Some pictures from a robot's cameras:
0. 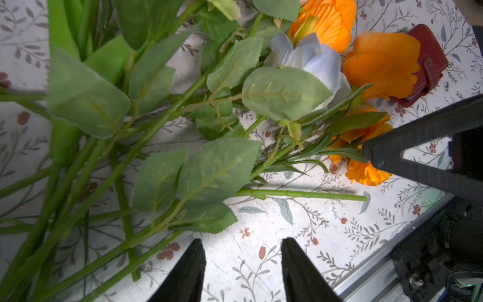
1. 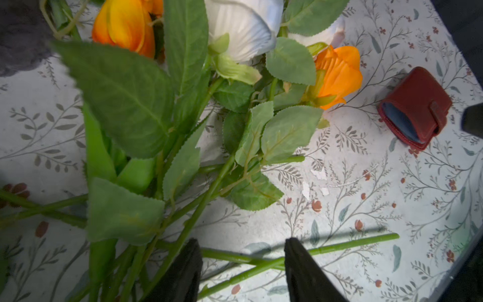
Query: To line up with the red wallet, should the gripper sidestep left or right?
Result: right
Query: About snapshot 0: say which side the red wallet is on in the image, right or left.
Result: right
